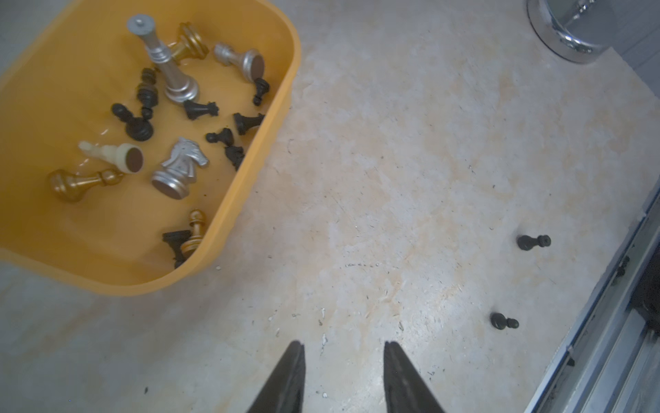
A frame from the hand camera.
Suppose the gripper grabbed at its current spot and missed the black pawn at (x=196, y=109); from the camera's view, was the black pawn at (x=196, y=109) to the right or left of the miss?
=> Left
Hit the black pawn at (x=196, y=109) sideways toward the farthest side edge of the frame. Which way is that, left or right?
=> Right
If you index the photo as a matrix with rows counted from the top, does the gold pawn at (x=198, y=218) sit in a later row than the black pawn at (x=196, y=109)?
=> Yes
